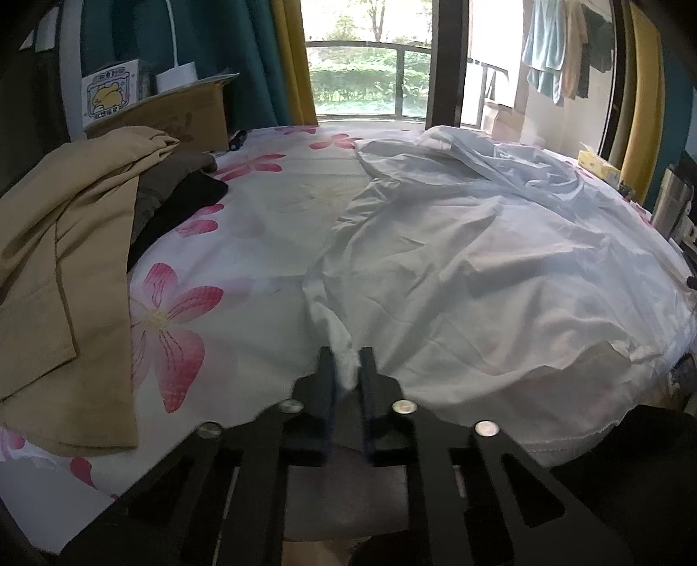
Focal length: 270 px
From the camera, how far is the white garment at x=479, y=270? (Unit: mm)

~170 mm

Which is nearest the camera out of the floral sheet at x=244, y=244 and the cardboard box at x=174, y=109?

The floral sheet

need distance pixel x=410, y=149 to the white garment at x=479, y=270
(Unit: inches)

~9.4 in

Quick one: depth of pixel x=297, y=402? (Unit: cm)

~7.8 cm

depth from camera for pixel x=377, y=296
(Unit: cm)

~15.3 cm

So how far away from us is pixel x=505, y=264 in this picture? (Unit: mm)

~176 mm

